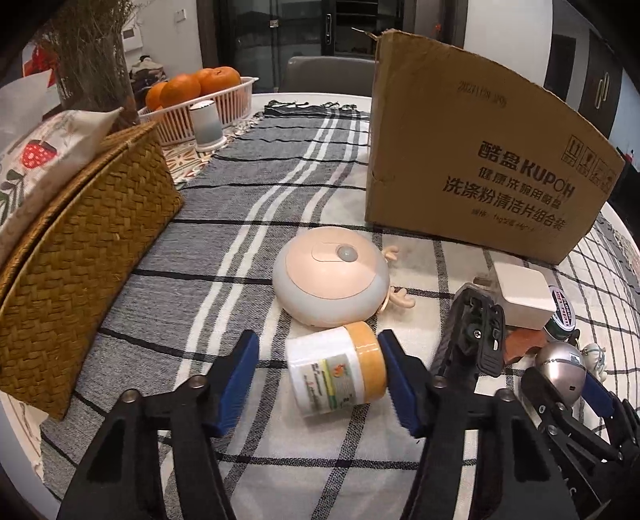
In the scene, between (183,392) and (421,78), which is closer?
(183,392)

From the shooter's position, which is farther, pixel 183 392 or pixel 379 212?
pixel 379 212

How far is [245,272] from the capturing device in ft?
0.557

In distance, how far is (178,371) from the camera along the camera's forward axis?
0.406 feet

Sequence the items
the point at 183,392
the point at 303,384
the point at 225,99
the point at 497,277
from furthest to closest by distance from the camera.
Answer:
the point at 225,99, the point at 497,277, the point at 303,384, the point at 183,392

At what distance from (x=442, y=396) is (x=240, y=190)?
9.45 inches

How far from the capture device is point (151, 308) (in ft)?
0.490

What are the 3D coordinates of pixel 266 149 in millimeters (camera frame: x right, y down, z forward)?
(-67, -162, 291)

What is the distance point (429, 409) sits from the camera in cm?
6.5

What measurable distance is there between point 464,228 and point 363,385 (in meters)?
0.153

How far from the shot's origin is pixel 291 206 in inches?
8.44

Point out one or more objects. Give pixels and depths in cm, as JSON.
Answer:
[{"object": "small jar", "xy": [336, 369], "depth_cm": 9.3}, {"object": "worktop", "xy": [279, 459], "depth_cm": 9.7}]

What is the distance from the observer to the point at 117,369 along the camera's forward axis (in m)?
0.118

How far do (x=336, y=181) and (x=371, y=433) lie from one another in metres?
0.221

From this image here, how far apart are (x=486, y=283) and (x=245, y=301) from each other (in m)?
0.171

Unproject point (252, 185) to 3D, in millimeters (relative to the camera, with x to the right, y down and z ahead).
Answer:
(-67, -90, 237)

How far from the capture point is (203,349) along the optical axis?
0.134 meters

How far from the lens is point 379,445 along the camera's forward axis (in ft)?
0.334
